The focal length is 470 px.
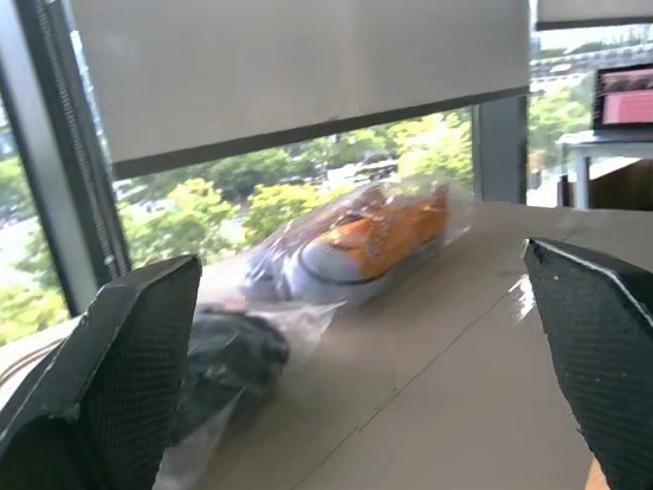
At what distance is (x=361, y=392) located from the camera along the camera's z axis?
1.131 feet

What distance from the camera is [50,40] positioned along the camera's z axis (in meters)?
0.586

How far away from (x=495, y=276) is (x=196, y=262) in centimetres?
44.7

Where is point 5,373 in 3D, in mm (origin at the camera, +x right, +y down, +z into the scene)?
(-296, 118, 423)

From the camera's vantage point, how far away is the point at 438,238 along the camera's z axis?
0.546 metres

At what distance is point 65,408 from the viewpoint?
0.056 metres

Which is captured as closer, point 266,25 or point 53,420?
point 53,420

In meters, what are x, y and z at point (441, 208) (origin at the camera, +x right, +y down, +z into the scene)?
(0.137, -0.043, 0.556)

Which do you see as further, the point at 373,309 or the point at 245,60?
the point at 245,60

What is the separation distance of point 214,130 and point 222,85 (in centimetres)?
6.8

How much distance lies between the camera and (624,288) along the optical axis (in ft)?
0.231

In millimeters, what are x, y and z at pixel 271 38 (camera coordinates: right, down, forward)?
(-87, -328, 733)

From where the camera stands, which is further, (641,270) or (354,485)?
(354,485)

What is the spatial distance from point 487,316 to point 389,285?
9.9 centimetres

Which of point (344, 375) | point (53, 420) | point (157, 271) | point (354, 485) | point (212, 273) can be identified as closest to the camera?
point (53, 420)

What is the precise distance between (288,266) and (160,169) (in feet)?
0.988

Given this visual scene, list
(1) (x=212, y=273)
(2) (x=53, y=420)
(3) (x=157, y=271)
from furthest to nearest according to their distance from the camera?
1. (1) (x=212, y=273)
2. (3) (x=157, y=271)
3. (2) (x=53, y=420)

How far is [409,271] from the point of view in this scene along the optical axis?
1.673 ft

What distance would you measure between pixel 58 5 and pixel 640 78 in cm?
150.1

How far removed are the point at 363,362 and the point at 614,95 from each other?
4.708ft

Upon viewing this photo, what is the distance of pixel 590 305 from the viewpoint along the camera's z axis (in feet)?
0.257

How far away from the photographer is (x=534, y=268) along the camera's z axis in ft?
0.330

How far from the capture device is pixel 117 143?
606 millimetres
